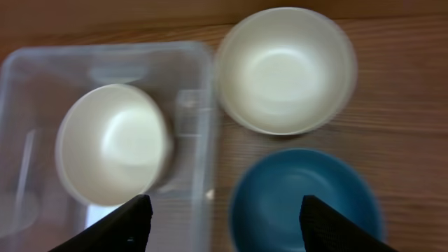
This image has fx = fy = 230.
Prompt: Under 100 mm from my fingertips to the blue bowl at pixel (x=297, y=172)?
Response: no

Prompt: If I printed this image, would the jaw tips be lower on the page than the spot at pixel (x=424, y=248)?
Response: no

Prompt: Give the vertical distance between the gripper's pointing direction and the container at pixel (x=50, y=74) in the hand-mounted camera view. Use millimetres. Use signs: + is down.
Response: -7

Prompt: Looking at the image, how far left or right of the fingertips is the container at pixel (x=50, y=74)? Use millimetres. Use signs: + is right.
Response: -234

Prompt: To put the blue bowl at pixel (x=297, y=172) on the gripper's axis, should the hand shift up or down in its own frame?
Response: down

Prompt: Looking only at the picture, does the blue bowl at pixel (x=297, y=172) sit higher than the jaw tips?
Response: yes

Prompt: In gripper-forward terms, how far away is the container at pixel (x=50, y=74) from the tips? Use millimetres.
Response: 233

